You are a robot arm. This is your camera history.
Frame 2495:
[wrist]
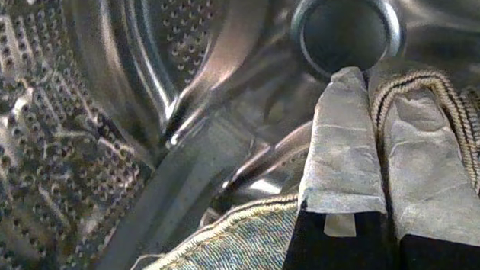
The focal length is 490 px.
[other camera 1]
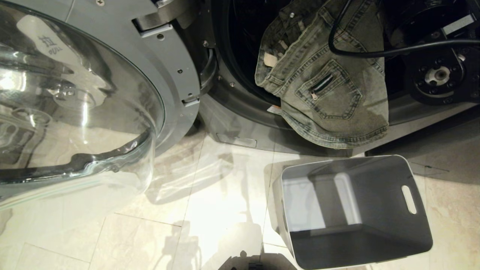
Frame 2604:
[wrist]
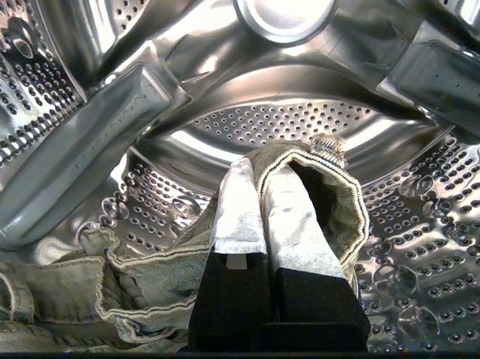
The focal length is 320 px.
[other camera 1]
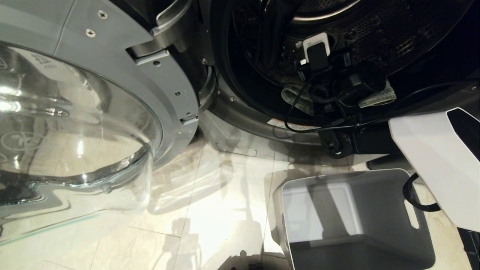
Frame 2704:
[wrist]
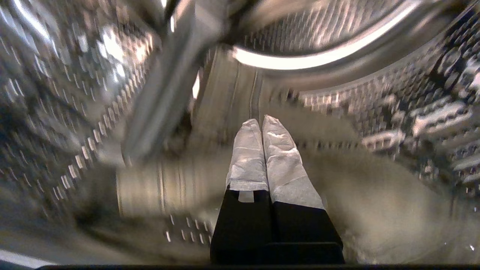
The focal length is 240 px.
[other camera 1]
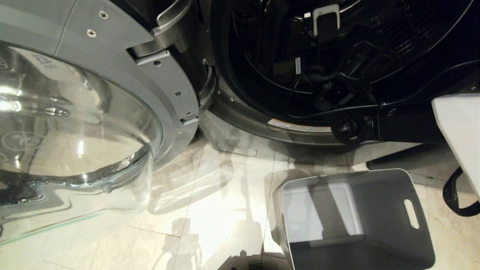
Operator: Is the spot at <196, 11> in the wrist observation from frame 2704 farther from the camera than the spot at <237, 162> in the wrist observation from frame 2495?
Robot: No
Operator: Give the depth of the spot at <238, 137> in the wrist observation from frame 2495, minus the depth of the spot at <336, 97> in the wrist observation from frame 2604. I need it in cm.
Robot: 9.8 cm
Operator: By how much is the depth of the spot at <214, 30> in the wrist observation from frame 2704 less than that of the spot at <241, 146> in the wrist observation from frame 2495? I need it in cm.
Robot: 16.2 cm
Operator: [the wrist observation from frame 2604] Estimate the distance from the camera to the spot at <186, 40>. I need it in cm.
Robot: Approx. 45.2 cm
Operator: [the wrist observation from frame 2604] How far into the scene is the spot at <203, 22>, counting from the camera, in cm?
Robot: Approx. 43.8 cm
